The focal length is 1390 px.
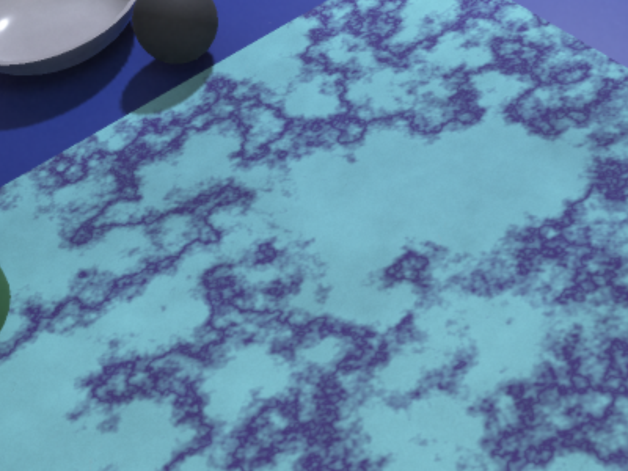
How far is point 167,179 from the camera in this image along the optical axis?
23.71 inches

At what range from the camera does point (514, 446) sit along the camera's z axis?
0.454 m

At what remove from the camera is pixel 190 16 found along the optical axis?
637 mm

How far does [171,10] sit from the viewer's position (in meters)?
0.635

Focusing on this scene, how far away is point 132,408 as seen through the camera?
1.668ft

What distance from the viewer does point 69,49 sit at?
2.153 feet

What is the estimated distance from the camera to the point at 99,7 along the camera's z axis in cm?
71.5
